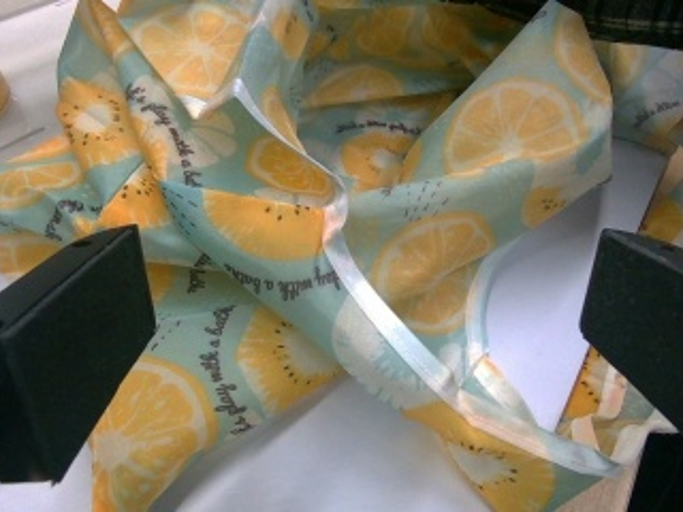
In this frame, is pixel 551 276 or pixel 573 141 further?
pixel 551 276

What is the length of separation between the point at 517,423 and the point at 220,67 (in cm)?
14.9

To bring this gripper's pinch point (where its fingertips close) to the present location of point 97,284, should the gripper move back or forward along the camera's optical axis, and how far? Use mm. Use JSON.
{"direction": "back", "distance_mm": 36}

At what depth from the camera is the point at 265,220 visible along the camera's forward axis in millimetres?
141

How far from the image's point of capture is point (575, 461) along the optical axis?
122 millimetres

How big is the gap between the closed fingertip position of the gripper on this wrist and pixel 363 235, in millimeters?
39

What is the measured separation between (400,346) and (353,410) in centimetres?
4.2

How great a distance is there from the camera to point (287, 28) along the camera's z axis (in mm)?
171

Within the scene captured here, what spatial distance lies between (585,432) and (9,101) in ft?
0.985

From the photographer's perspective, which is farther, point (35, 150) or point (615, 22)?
point (615, 22)

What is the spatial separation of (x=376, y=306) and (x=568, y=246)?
128 millimetres

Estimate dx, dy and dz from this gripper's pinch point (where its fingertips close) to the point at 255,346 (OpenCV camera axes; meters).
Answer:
(-0.035, 0.026, 0.033)

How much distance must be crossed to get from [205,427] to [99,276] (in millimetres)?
71

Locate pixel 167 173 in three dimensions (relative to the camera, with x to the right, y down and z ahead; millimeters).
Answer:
(-55, -26, 146)

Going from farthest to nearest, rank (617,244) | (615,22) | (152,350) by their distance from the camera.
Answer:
1. (615,22)
2. (152,350)
3. (617,244)

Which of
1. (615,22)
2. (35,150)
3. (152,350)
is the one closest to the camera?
(152,350)

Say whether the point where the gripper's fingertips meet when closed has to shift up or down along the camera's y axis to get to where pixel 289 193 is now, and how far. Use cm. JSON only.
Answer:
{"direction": "up", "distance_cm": 2.2}

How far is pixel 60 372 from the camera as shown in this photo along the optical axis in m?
0.066

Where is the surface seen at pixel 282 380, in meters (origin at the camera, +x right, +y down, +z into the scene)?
(-0.018, 0.038, 0.143)

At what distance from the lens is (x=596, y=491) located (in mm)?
130

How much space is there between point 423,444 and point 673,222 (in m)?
0.174

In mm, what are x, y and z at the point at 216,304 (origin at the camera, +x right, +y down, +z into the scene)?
(-42, 16, 155)

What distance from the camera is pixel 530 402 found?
165 millimetres

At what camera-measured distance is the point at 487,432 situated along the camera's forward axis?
12.5 cm

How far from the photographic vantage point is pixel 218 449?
5.72 inches

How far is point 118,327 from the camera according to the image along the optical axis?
81 millimetres

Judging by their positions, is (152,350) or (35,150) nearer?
(152,350)
